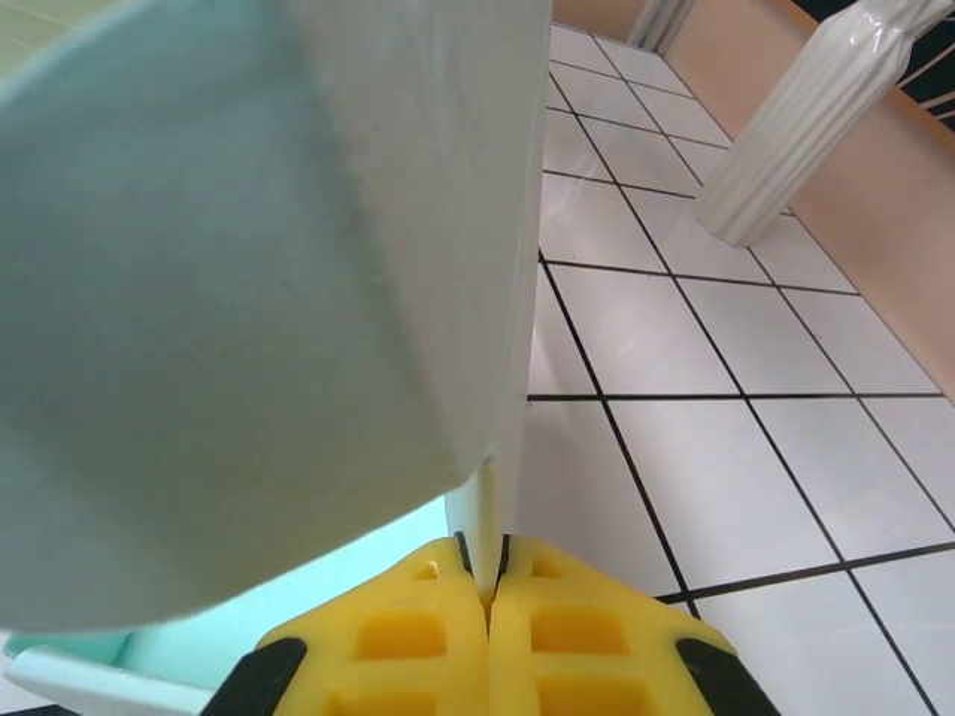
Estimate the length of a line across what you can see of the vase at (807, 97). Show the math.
Physical size ≈ 5.6 cm
Edge pixels: (782, 77), (849, 131)
Size in pixels = sqrt((849 - 782)^2 + (131 - 77)^2) = 86 px
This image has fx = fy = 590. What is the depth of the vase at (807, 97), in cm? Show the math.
Depth = focal length * physical size / size in pixels = 590 * 5.6 / 86 = 38.4 cm
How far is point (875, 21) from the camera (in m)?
0.342
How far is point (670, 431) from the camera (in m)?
0.299
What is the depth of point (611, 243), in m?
0.393
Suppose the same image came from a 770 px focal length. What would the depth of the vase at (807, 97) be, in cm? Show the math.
Depth = focal length * physical size / size in pixels = 770 * 5.6 / 86 = 50.1 cm
